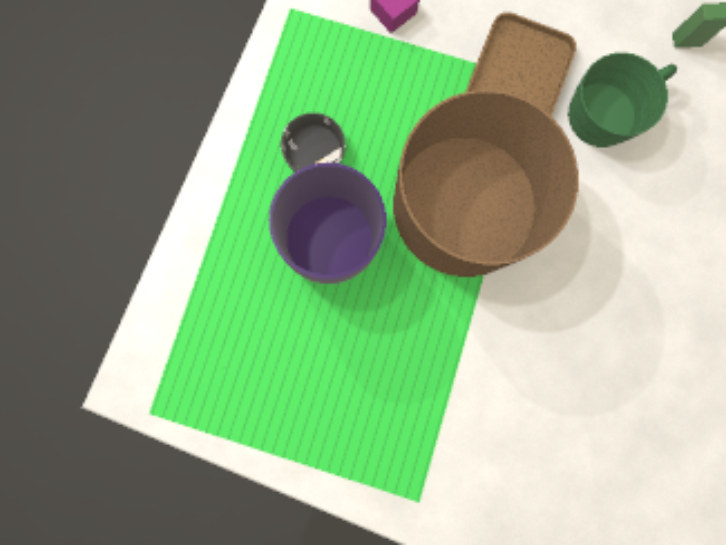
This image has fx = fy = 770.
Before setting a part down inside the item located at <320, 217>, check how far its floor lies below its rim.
About 0.105m

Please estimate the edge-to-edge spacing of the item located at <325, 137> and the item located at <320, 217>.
About 0.013m

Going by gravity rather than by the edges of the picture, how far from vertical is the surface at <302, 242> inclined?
About 89 degrees

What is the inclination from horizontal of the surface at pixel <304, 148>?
About 0 degrees

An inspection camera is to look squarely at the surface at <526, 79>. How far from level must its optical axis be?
About 90 degrees

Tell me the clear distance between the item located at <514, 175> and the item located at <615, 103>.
About 0.057m

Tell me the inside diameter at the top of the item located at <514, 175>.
About 0.149m

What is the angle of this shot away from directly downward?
About 7 degrees

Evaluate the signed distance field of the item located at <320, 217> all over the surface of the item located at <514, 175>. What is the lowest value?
About 0.015m

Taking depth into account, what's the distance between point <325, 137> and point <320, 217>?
About 0.086m

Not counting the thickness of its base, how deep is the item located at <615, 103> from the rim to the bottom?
About 0.065m

